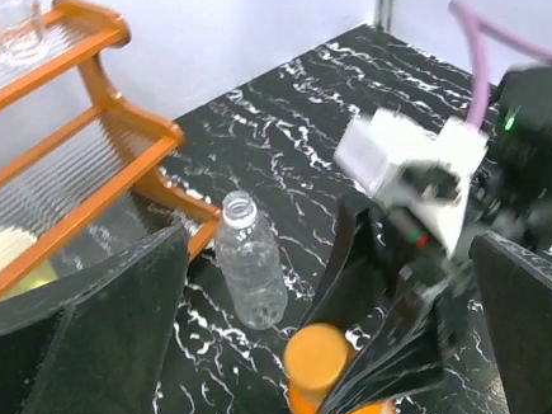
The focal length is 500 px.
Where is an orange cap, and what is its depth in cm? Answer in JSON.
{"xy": [316, 353], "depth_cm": 29.2}
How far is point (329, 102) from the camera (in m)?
0.92
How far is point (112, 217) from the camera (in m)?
0.72
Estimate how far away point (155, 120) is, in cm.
60.2
